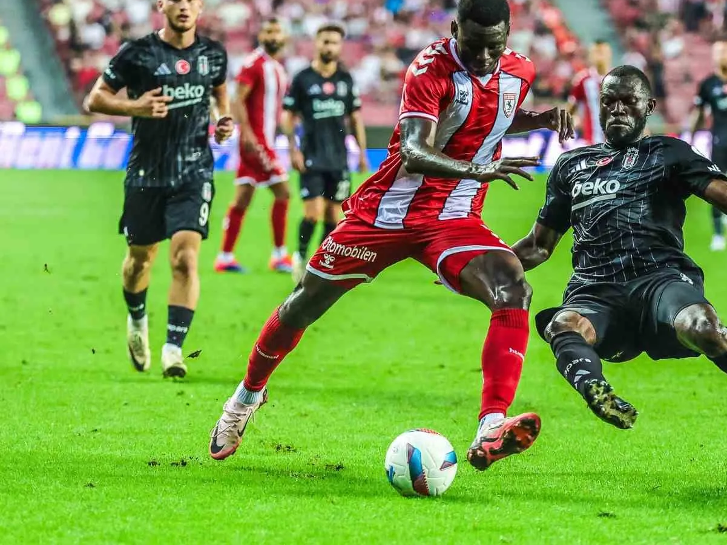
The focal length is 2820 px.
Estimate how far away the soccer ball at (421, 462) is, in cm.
1080.5
